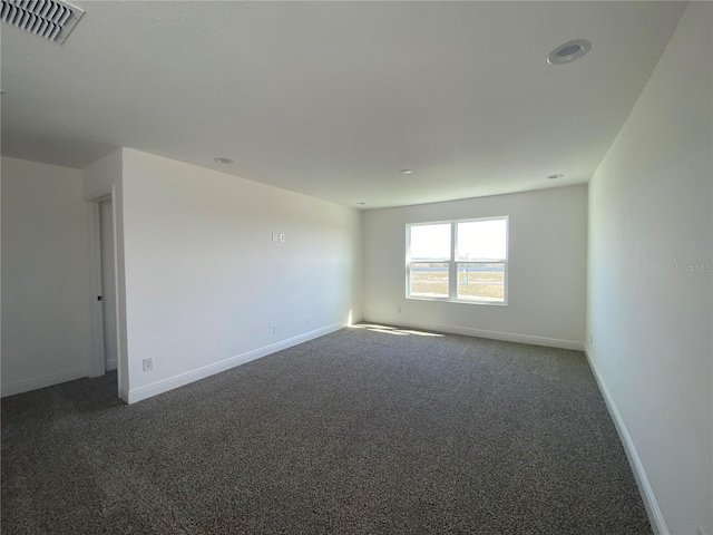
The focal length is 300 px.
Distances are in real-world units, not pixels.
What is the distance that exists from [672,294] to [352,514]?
1.93 m

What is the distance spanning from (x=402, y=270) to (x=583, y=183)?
311cm

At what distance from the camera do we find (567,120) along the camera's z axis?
2301mm

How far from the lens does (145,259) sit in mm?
2973

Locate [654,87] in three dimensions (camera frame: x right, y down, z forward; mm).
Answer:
(1653, -998, 1686)

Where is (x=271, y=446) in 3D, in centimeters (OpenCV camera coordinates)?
(-62, 130, 222)

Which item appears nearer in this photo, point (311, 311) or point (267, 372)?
point (267, 372)

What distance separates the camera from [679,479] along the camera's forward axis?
131cm

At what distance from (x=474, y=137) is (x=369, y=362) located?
286cm

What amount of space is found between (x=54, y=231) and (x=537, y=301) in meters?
6.32

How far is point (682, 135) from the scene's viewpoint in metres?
1.34

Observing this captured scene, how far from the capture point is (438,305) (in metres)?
5.59

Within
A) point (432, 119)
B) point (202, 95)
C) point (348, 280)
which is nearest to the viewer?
point (202, 95)

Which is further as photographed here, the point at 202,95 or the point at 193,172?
the point at 193,172

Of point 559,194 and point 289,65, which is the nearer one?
point 289,65

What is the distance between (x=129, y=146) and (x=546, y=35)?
129 inches

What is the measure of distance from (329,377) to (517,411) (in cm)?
192

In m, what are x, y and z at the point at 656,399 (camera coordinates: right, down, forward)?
(1.58, 0.69, 1.59)

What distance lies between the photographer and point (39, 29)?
137 centimetres

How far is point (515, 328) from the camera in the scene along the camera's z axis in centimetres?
488

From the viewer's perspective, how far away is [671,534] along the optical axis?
1.33 metres

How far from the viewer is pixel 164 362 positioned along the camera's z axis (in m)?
3.13

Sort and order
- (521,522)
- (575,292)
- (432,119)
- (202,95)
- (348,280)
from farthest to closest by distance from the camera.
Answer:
1. (348,280)
2. (575,292)
3. (432,119)
4. (202,95)
5. (521,522)
